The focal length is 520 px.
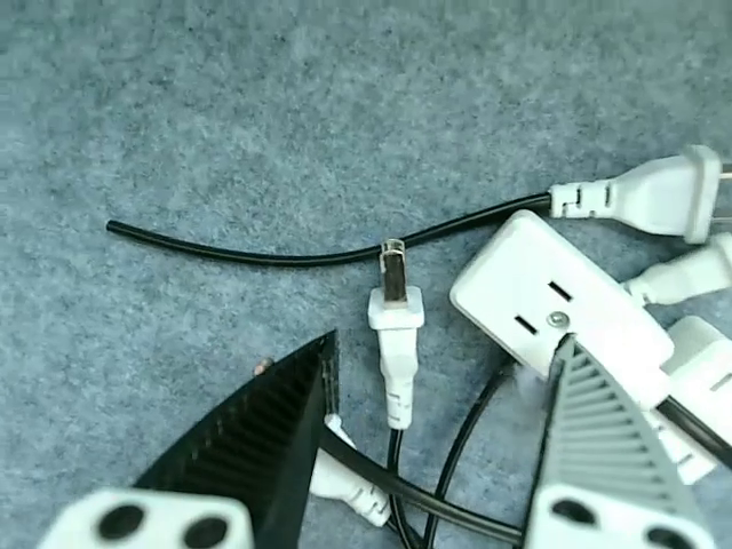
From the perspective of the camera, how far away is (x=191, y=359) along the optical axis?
158 millimetres

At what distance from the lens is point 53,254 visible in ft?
0.499

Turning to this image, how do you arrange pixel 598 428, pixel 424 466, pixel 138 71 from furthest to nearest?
1. pixel 424 466
2. pixel 138 71
3. pixel 598 428

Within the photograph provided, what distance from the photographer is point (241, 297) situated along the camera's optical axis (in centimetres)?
15.2

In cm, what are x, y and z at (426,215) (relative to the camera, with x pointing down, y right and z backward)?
(-1.6, 1.7, -14.2)

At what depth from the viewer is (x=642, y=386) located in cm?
12.6

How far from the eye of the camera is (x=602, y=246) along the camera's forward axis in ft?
0.466

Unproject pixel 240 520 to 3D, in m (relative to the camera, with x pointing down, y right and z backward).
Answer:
(0.034, -0.018, -0.073)

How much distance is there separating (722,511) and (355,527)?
0.114 meters

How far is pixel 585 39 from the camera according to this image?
12.9 centimetres

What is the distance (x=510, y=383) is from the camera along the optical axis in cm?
15.4

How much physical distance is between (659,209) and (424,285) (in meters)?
0.062

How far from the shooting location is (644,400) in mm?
128

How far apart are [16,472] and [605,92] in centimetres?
21.4

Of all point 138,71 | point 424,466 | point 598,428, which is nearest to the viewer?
point 598,428

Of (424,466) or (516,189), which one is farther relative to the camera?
(424,466)

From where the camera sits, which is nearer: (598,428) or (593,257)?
(598,428)

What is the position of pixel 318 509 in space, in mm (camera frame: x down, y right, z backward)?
(76, -15, -168)

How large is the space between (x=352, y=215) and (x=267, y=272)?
30mm

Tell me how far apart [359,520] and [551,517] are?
109 millimetres

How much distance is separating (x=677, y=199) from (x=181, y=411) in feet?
0.497

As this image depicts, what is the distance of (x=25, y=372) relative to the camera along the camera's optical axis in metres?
0.163
